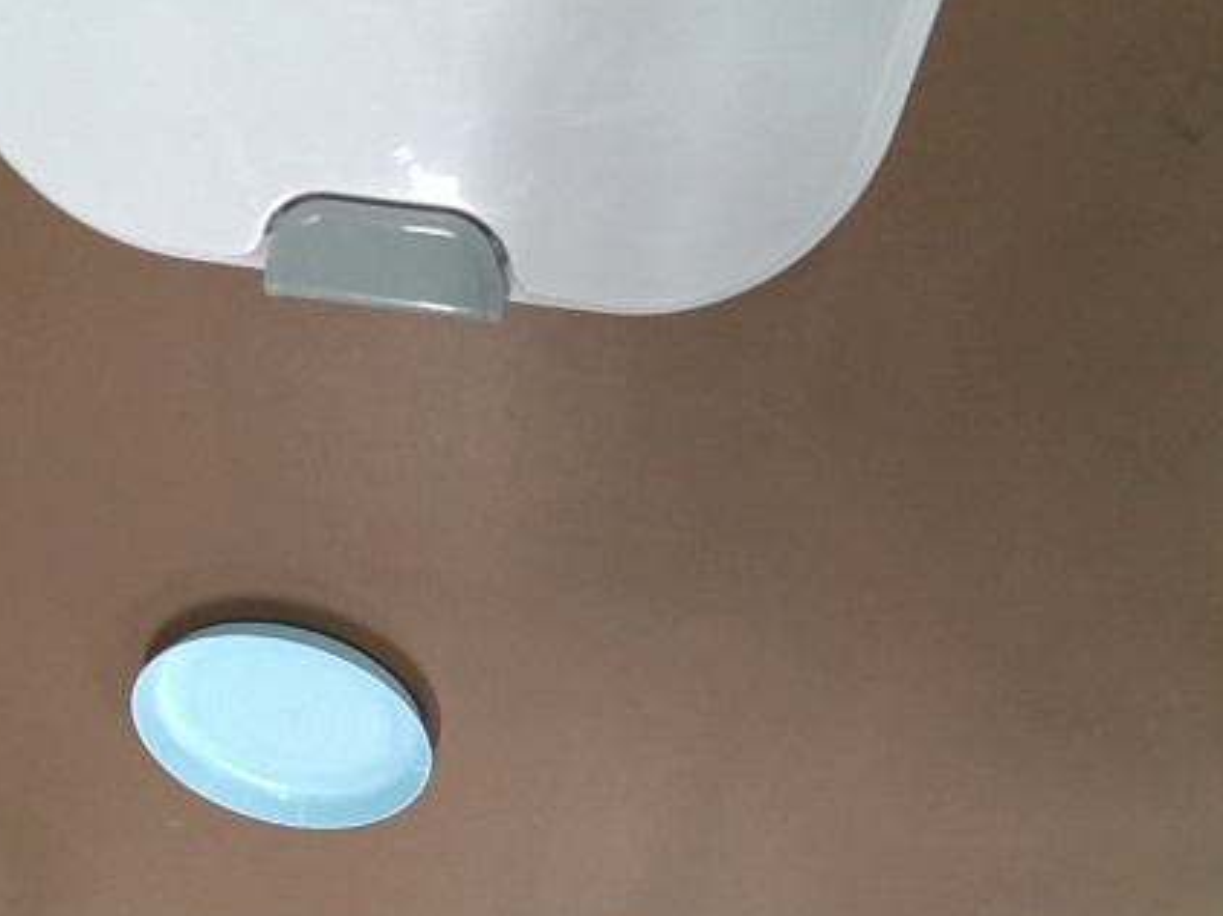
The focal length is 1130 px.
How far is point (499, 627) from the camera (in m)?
0.624
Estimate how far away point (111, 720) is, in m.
0.736
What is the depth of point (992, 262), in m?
0.440
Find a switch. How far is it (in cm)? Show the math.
Position in the image: (386, 259)
Edge pixels: (270, 241), (503, 270)
Apparent size = √((503 - 270)² + (270 - 241)²) = 235 px
Physical size ≈ 6.3 cm
Depth = focal length · physical size / apparent size = 1130 · 6.3 / 235 = 30.3 cm
